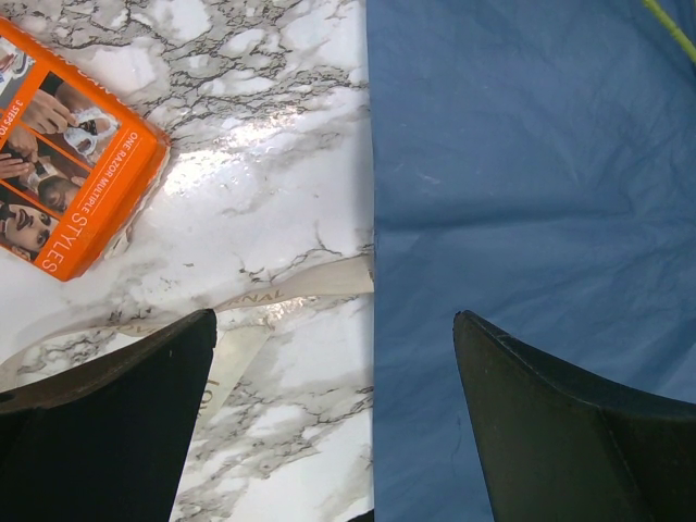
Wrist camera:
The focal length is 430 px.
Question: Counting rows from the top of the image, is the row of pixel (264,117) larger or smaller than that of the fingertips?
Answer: The row number is smaller for pixel (264,117).

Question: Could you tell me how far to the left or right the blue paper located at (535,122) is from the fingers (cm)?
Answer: 12.2 centimetres to the right, more or less.

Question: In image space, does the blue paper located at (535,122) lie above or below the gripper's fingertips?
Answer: In the 2D image, the blue paper located at (535,122) is above the gripper's fingertips.

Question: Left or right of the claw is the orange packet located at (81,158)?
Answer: Left, judging by the image.

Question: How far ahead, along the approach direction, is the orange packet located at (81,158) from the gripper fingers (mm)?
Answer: Roughly 103 millimetres ahead of the tips.

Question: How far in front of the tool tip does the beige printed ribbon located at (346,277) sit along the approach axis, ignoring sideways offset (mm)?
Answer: 92 millimetres forward.

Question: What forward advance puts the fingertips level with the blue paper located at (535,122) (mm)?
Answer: 156 millimetres from the fingertips.

